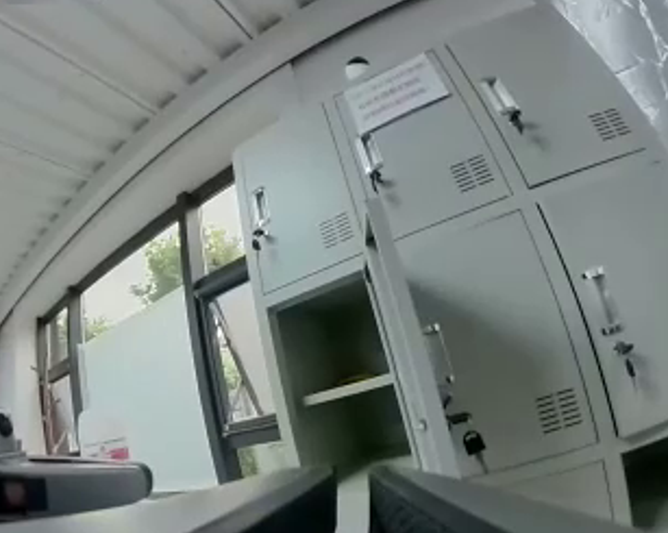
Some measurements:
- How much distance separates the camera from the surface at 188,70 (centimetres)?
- 167.9cm
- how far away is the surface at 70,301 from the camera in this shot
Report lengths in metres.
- 2.757m
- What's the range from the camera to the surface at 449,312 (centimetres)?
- 54.9cm
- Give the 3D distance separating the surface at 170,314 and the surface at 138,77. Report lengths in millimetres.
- 1441mm
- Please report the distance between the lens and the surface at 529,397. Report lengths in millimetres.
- 456mm
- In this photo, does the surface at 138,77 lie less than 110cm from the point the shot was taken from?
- no
